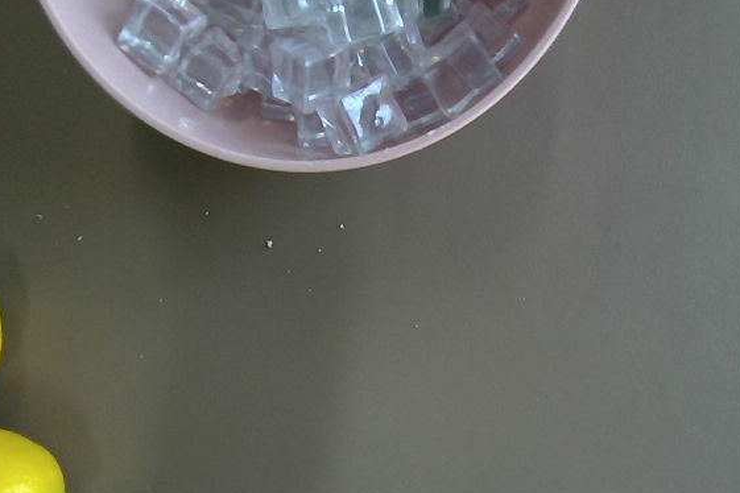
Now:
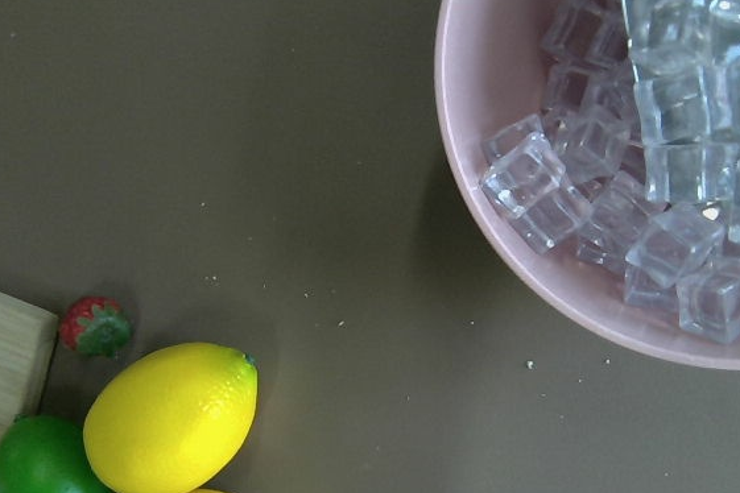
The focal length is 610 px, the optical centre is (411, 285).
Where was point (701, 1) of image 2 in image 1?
out of view
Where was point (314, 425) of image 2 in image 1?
[75, 345]
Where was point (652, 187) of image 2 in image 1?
[268, 14]
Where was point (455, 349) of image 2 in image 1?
[196, 243]
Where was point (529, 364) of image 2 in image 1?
[269, 243]
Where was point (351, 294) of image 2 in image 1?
[83, 206]
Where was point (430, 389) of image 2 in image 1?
[180, 287]
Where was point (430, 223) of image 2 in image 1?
hidden
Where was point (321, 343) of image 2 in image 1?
[64, 261]
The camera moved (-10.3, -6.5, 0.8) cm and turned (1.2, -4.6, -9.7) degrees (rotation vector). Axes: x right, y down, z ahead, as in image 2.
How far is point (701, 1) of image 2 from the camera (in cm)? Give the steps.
Same point in image 1: out of view, so can't triangulate
Estimated depth ≈ 20.3 cm
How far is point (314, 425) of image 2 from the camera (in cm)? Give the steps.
Same point in image 1: (75, 345)
Lens distortion: small
Corrected for the turn = (75, 345) rotated by (-1.2, 4.6, 9.7) degrees = (130, 304)
Parallax in x = 130 − 314 = -184 px
Pixels from centre = 130 − 411 = -281 px
Depth = (focal length × move right − pixels from centre × move ahead) / parallax = (610 × (-10.3) − (-281) × 0.8) / (-184) = (-6283 − (-224.8)) / (-184) = -6058.2 / (-184) = 32.9 cm
